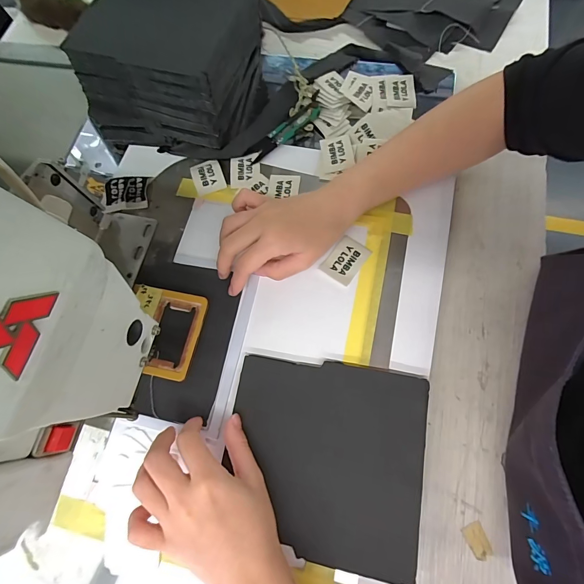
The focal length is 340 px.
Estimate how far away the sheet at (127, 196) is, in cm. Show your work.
Edge pixels: (103, 196), (147, 196)
Actual span ≈ 5.1 cm
Apparent span = 147 − 103 = 44 px
Depth = focal length × actual span / apparent span = 340 × 5.1 / 44 = 39.4 cm
